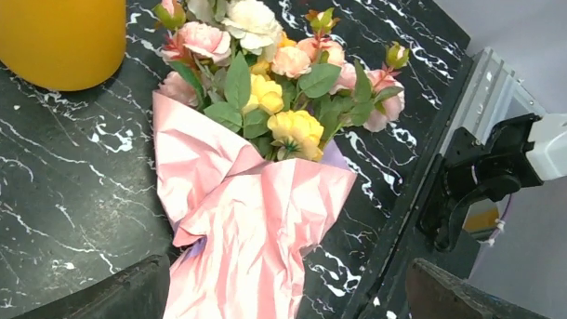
Input: Tell me the gap between the fingertips and the pink paper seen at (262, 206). Measure in centimetres. Number only.
Output: 25.5
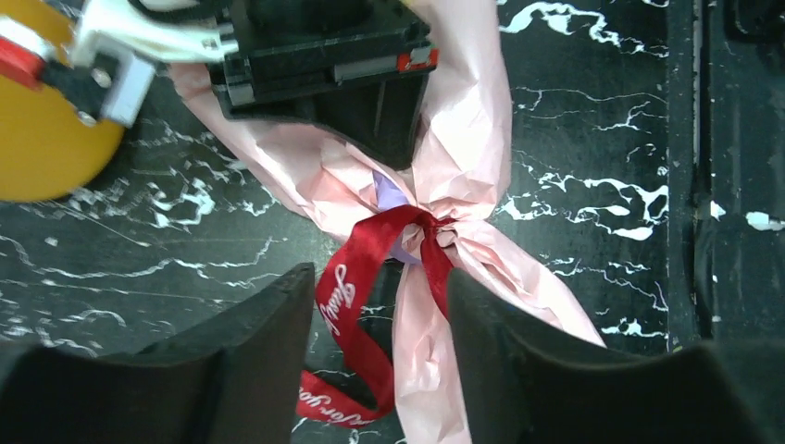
Input: Tell me the gap between the fingertips and the pink paper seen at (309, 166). Measure in centimetres. Number only.
Output: 10.8
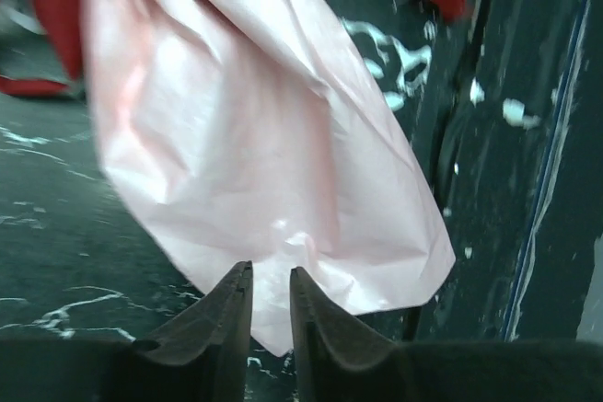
Input: Tell me the gap between the fingertips and the pink paper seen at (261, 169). Measure in centimetres. Number only.
Output: 4.9
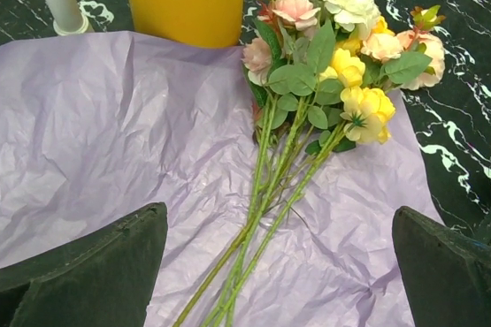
Input: Tell me the gap between the fingertips and the lilac paper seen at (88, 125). Measure in centimetres. Number only.
Output: 28.7
